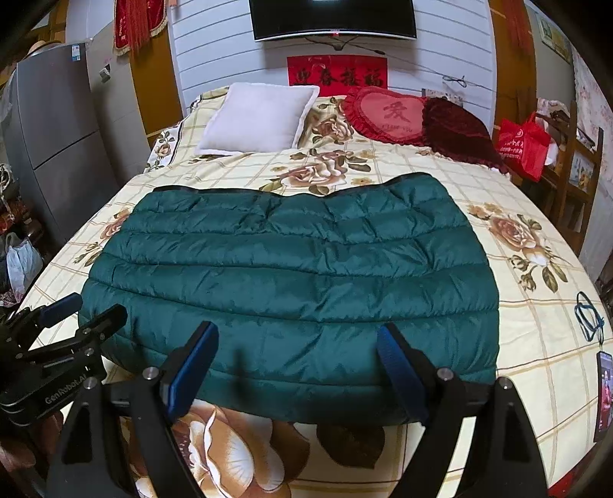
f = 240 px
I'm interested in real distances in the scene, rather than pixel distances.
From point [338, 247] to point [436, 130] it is 101.7 centimeters.
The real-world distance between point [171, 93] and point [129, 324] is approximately 141.7 centimeters.
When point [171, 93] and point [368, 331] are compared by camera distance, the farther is point [171, 93].
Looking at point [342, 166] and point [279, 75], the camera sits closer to point [342, 166].
